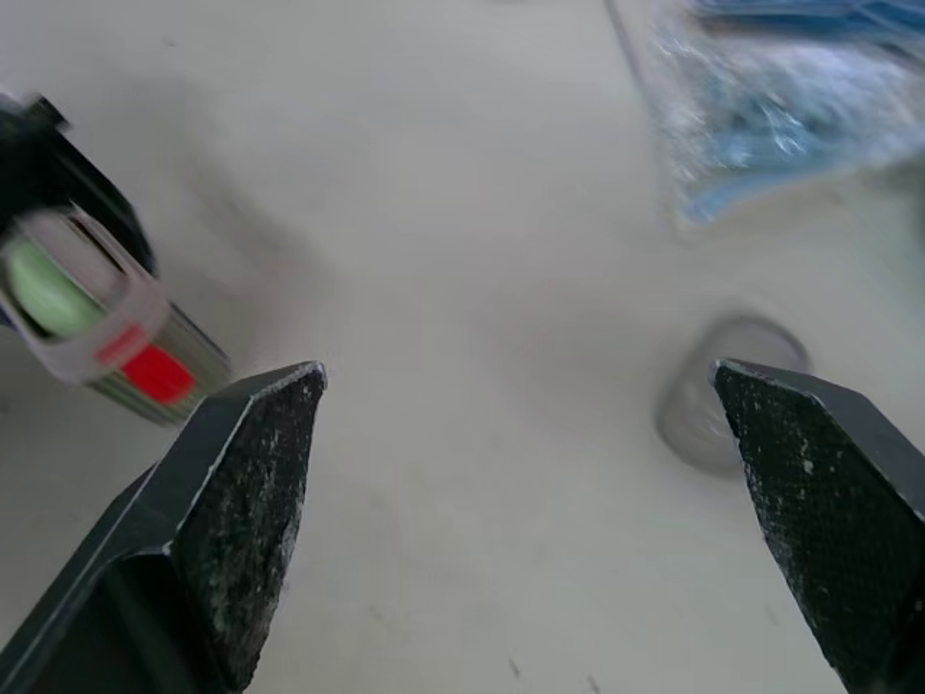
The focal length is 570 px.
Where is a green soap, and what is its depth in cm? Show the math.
Pixel: (49, 297)
Edge pixels: (26, 313), (65, 274)
Apparent size = √((65 − 26)² + (313 − 274)²) = 55 px
Physical size ≈ 1.8 cm
Distance = focal length × physical size / apparent size = 570 × 1.8 / 55 = 18.7 cm
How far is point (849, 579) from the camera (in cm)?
6.6
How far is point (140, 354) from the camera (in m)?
0.199
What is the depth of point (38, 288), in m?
0.180
